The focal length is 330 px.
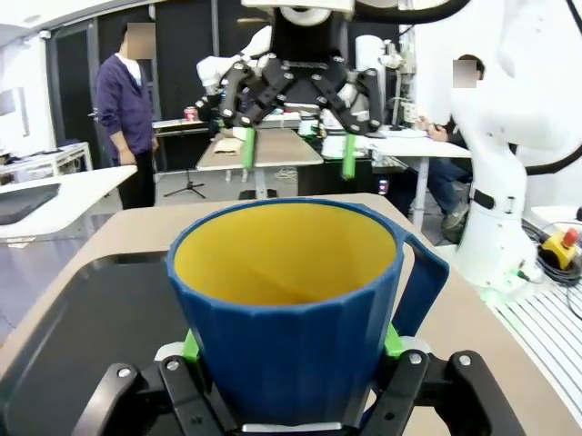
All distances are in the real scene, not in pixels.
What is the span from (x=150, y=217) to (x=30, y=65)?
208.10 inches

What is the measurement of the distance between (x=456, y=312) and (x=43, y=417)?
446mm

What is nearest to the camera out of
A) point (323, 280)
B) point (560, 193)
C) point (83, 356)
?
point (323, 280)

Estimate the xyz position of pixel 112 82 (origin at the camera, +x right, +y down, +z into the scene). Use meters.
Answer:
(-0.963, -0.771, 1.493)

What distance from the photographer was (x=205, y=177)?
4380 millimetres

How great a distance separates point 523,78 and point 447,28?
3.996 metres

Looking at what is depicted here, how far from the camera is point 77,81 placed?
3.925 m

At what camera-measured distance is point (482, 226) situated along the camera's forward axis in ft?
1.835

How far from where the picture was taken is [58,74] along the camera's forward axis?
381.9cm

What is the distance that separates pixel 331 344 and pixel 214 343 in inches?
1.26

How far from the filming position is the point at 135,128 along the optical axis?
1667 millimetres

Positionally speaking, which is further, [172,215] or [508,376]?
[172,215]

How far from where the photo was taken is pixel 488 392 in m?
0.074

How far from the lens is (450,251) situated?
0.699m

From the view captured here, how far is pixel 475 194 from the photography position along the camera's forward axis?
56.9 cm

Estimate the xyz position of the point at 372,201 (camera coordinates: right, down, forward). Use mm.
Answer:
(174, -48, 680)

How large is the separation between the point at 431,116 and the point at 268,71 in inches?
178.98

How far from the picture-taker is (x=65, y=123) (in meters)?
4.136

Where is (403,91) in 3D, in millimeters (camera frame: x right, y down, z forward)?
(1744, -2040, 4579)

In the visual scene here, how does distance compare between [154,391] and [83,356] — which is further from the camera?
[83,356]

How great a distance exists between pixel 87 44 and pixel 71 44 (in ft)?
1.048

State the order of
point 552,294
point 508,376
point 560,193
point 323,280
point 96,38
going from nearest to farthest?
point 323,280 → point 508,376 → point 552,294 → point 560,193 → point 96,38

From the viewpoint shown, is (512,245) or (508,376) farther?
(512,245)
